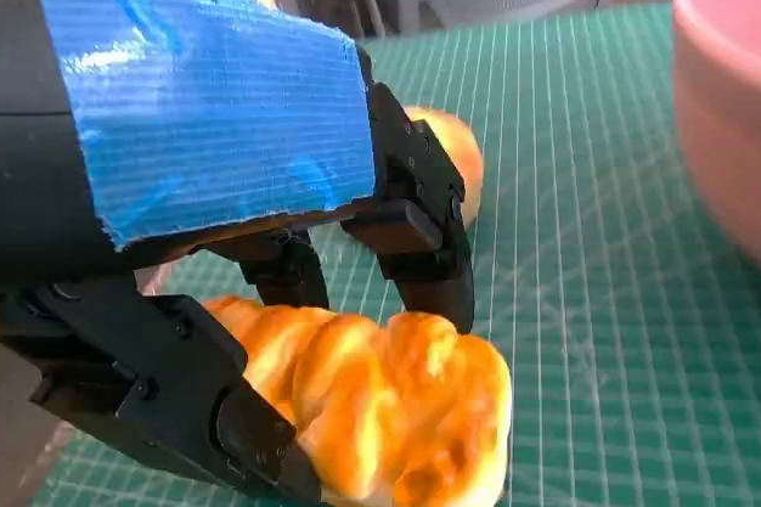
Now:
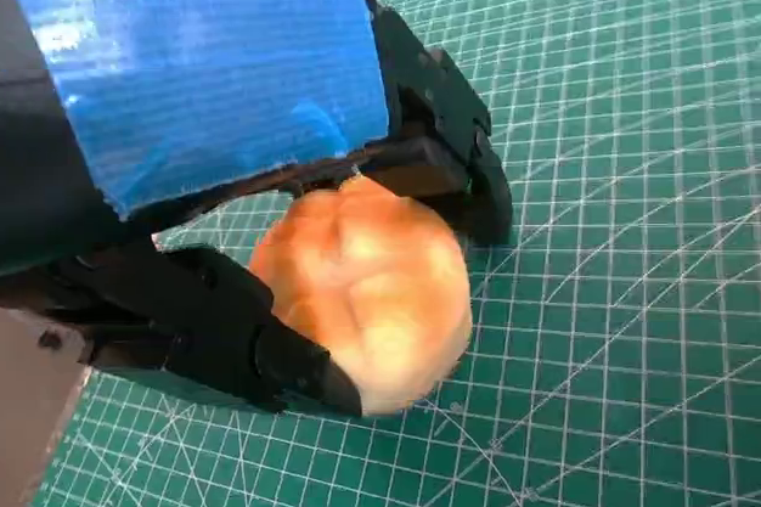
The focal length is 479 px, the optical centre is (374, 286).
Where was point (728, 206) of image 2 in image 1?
[636, 155]
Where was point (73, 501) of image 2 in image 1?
hidden
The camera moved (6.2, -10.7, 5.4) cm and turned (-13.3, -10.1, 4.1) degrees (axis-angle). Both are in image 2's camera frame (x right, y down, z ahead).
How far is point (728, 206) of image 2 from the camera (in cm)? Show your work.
Match in image 1: (636, 155)
Lens distortion: small
Corrected for the turn = (636, 155) rotated by (13.3, 10.1, -4.1) degrees = (781, -31)
Disparity in y = -31 - 206 = -237 px
Pixels from centre = -31 - 286 = -317 px
Depth = (focal length * move down - pixels from centre * move ahead) / disparity = (479 * (-10.7) - (-317) * 5.4) / (-237) = (-5125.3 - (-1711.8)) / (-237) = -3413.5 / (-237) = 14.4 cm
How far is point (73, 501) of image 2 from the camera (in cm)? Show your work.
Match in image 1: hidden, so can't triangulate
Depth by eye ~ 18.8 cm
